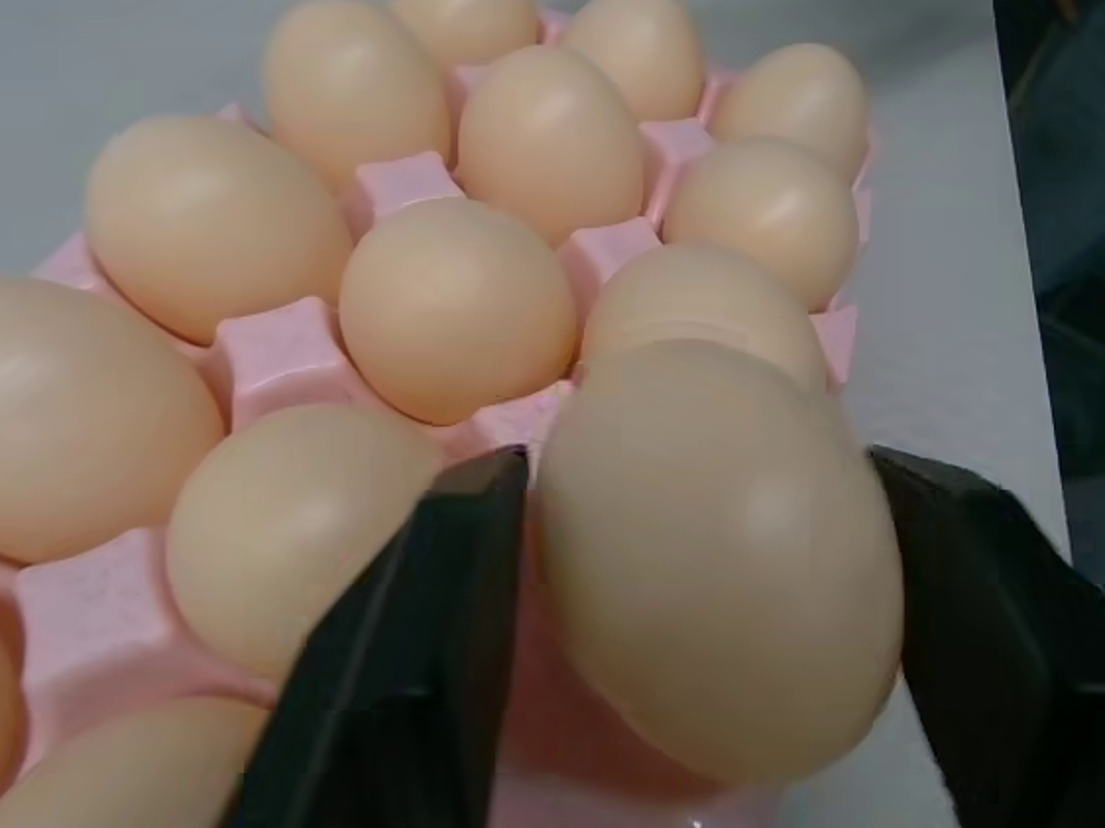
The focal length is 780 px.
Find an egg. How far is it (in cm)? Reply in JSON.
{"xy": [213, 229], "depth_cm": 12.1}
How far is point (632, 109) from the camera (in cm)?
17.8
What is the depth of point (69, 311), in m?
0.11
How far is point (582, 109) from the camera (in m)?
0.15
